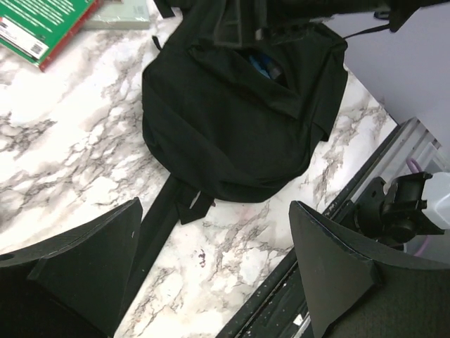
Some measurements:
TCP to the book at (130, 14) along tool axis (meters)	0.416
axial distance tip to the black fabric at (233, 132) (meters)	0.252
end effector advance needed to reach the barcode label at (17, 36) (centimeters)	31.0
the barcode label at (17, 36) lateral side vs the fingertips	left
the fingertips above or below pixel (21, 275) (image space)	above
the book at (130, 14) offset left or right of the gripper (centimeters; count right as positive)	-15.6
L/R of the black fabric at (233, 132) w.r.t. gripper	right
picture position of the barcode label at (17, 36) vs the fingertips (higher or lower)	higher
